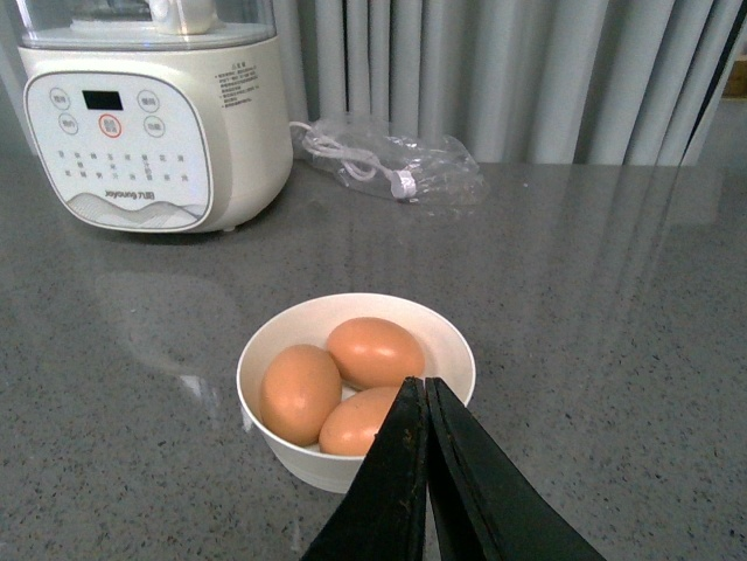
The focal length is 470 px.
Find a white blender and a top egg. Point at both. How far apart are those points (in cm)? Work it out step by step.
White blender: pixel (154, 98), depth ≈ 35.1 cm
Top egg: pixel (375, 353), depth ≈ 25.0 cm
Gap in the image plane ≈ 24.5 cm
Depth gap = 35.1 - 25.0 = 10.1 cm
Total distance = sqrt(gap in the image plane^2 + depth gap^2) = sqrt(24.5^2 + 10.1^2) = 26.5 cm
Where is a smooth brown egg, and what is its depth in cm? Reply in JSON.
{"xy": [301, 385], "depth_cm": 22.6}
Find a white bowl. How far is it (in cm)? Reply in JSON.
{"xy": [307, 321], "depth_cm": 27.0}
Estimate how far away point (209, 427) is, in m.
0.257
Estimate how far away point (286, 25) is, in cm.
55.2
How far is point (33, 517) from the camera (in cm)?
21.4
